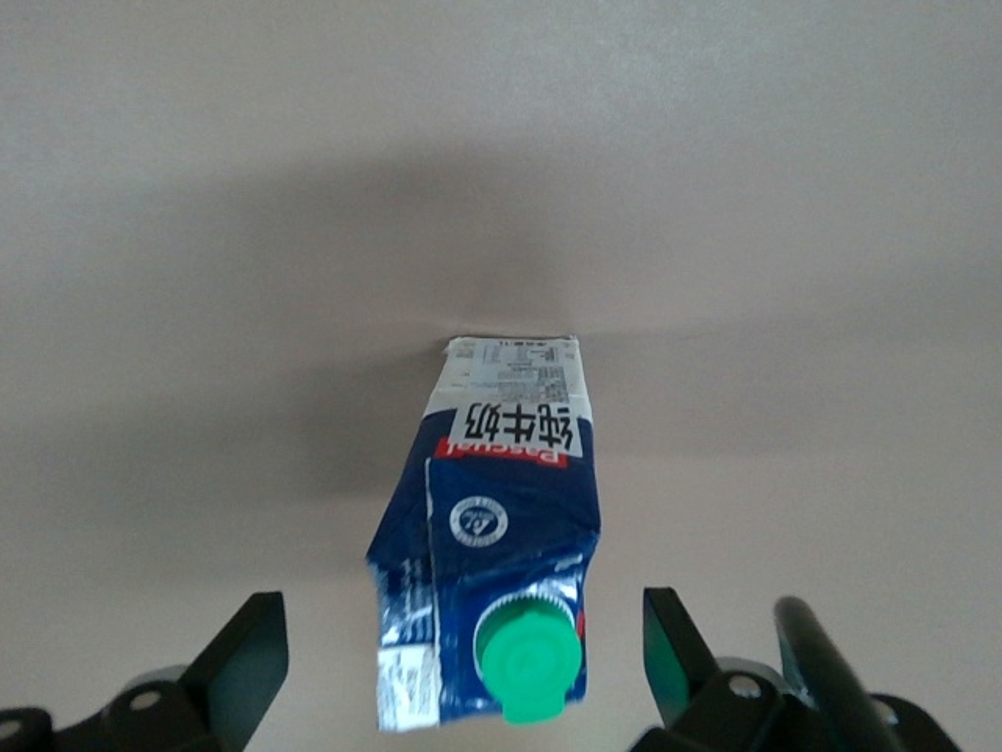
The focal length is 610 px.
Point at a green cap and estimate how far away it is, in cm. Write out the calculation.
Position in the image: (529, 654)
Edges: (481, 673), (582, 646)
Span in pixels = sqrt((582 - 481)^2 + (673 - 646)^2) = 105 px
Actual span: about 3.0 cm
Distance from the camera = focal length * actual span / span in pixels = 610 * 3.0 / 105 = 17.4 cm
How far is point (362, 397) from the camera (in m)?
0.370
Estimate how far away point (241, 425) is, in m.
0.379
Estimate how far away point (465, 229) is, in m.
0.331
